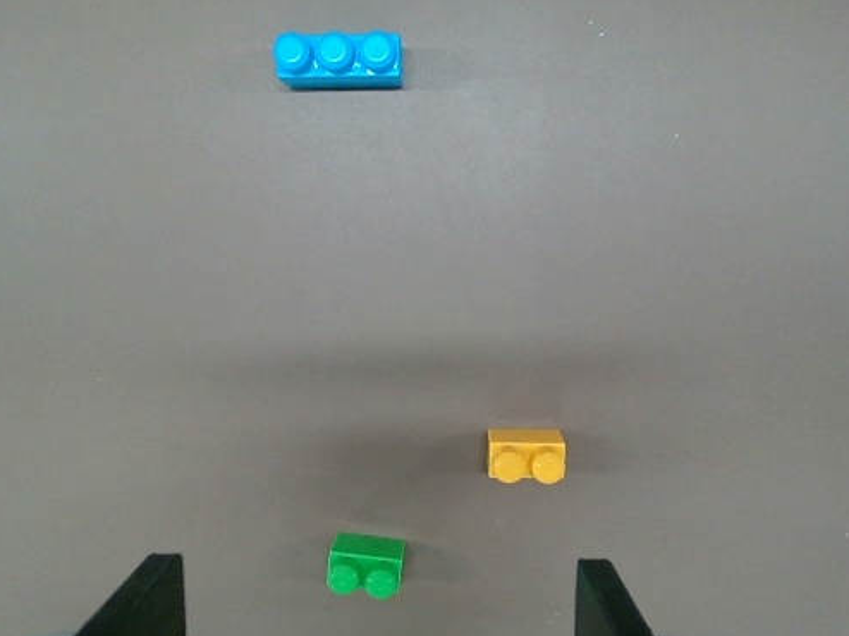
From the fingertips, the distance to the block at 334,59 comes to 42 cm.
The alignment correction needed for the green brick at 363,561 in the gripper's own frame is 4 cm left and 18 cm down.
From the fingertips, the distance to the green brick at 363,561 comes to 43 cm.
